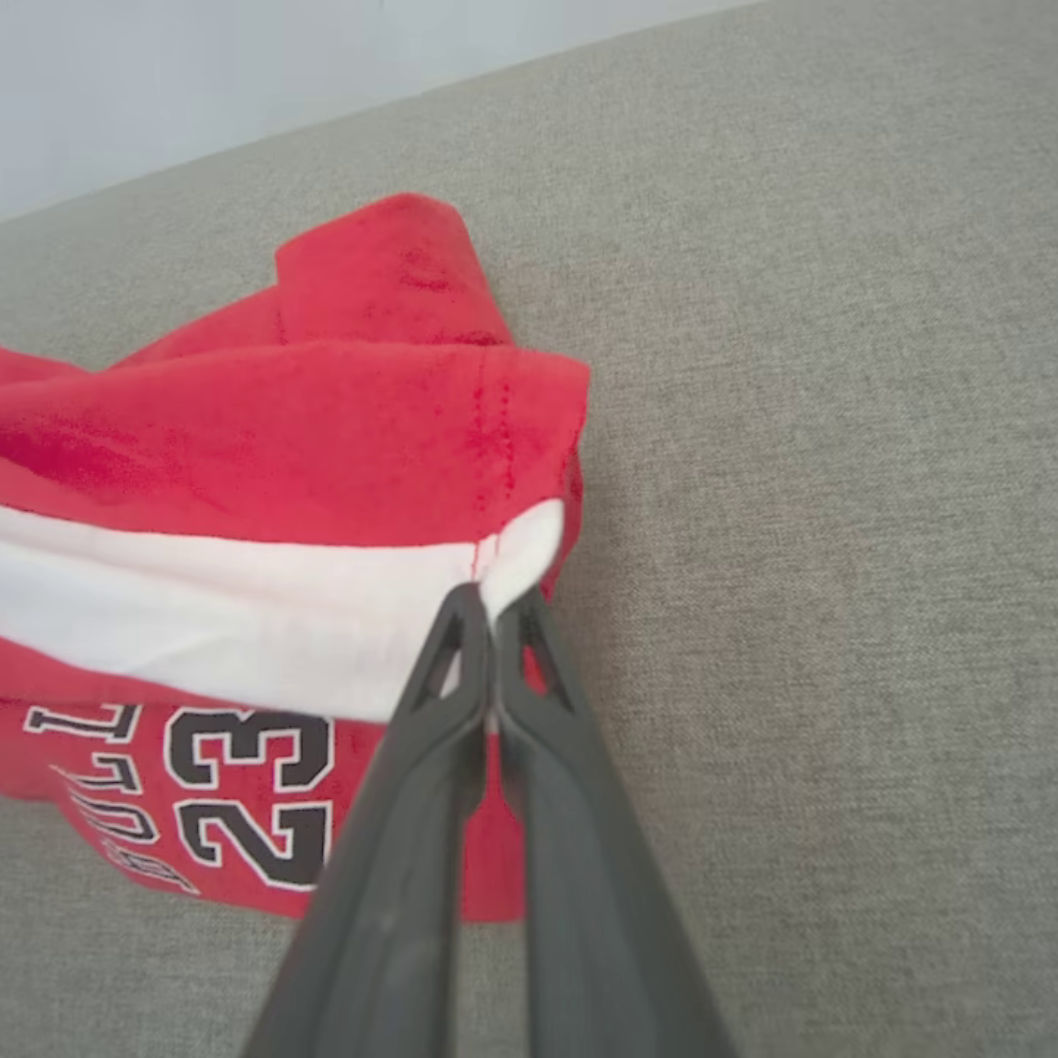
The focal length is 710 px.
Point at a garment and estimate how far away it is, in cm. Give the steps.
Location: (68, 582)
Endpoints: (107, 368), (226, 899)
Size in the image = √((226 - 107)² + (899 - 368)²) = 544 px
True size ≈ 12.6 cm
Depth = focal length · true size / size in the image = 710 · 12.6 / 544 = 16.4 cm
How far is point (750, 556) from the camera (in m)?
0.160
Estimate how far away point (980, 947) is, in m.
0.118
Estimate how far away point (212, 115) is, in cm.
52.5
